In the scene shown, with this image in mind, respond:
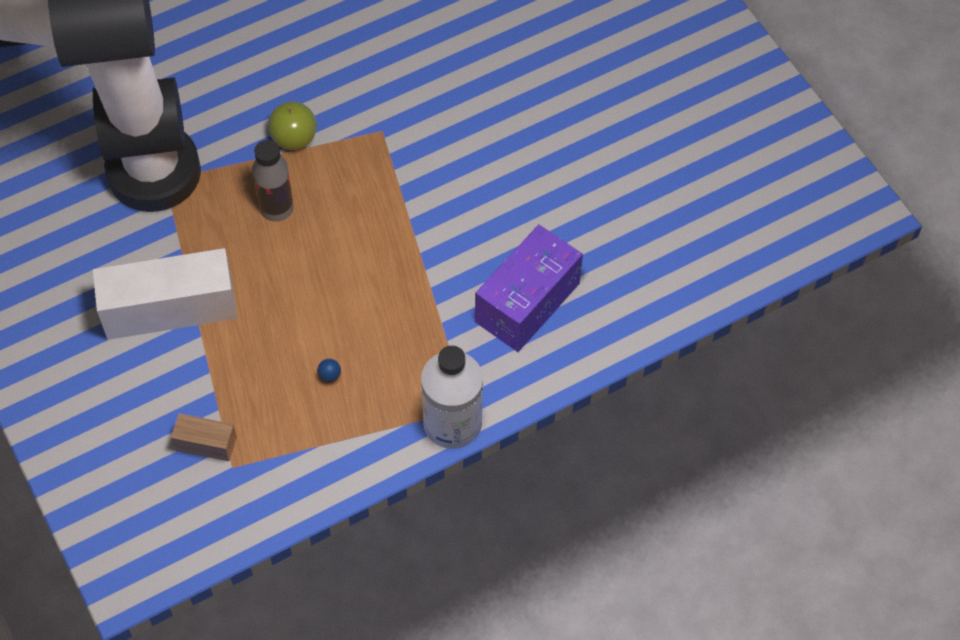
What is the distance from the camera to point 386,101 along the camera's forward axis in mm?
2321

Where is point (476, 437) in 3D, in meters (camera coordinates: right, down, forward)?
(-0.004, 0.137, 2.088)

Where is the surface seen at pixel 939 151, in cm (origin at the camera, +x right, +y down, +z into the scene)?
(79.4, -29.1, 308.7)

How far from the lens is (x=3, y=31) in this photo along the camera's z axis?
210.8 cm

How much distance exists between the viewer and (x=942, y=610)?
268.5 centimetres

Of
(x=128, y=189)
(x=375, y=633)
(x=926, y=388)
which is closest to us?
(x=128, y=189)

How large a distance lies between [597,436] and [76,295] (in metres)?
0.957

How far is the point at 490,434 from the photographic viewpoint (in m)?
2.091

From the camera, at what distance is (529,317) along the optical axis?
2097 millimetres

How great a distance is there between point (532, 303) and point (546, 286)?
2.9 centimetres

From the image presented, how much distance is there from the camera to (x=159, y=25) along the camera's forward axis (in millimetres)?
2378

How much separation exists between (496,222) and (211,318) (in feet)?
1.224

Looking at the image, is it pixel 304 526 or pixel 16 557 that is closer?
pixel 304 526

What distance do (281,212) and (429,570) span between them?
2.403 feet

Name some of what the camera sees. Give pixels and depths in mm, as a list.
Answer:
- block [204,437]: 2048 mm
- ball [329,370]: 2100 mm

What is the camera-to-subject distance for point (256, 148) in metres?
2.132

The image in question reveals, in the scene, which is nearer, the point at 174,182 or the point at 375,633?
the point at 174,182

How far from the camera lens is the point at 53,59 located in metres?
2.350
